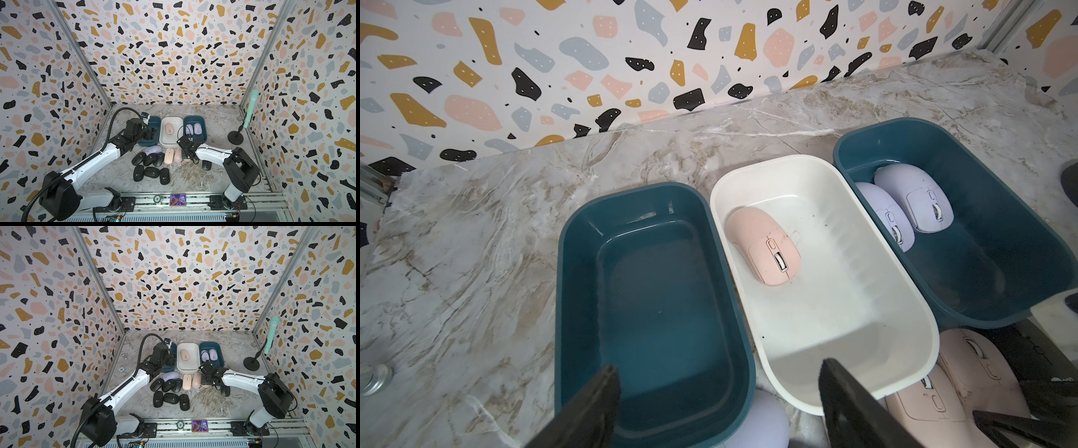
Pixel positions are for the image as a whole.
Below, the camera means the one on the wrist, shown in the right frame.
How far ahead along the tool axis is the boxed pink mouse at 764,246 from the TCP? Measure in centimetres. Reply in plain English.
I'd say 18.9 centimetres.

Do you need to move left to be aligned with the boxed pink mouse at 764,246?
Nope

